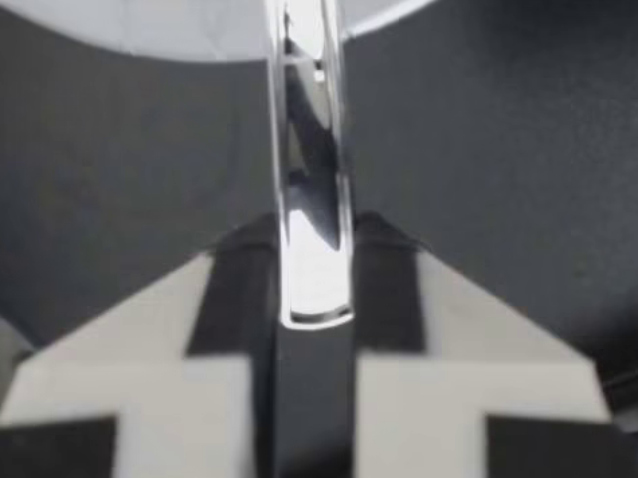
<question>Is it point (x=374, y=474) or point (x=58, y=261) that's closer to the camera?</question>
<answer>point (x=374, y=474)</answer>
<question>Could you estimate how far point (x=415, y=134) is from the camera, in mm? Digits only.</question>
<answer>205</answer>
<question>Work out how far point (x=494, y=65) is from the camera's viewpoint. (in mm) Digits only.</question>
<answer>187</answer>
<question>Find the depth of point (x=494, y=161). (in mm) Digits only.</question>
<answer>201</answer>
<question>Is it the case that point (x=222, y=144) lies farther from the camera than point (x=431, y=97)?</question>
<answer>yes</answer>
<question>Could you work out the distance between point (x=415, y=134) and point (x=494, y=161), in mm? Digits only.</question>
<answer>20</answer>
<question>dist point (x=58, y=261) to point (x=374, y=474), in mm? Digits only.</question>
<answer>248</answer>
